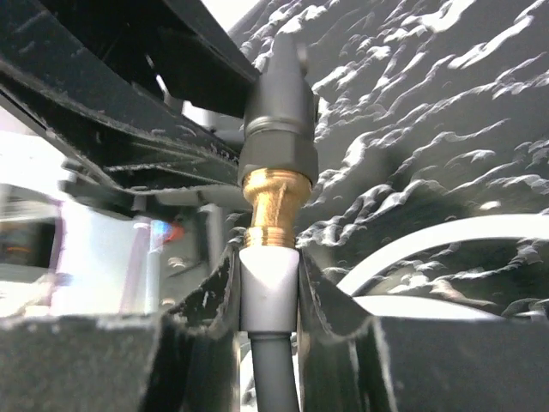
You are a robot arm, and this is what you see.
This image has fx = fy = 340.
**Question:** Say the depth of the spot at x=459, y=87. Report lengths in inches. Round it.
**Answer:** 10 in

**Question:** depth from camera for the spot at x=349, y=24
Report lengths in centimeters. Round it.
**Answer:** 36 cm

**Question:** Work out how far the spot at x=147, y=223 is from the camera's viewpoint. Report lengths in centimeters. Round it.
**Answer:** 53 cm

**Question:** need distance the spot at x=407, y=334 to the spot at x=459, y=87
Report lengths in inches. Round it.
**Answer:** 11 in

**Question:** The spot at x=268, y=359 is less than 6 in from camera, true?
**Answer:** yes

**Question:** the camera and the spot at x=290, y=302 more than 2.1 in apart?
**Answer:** yes

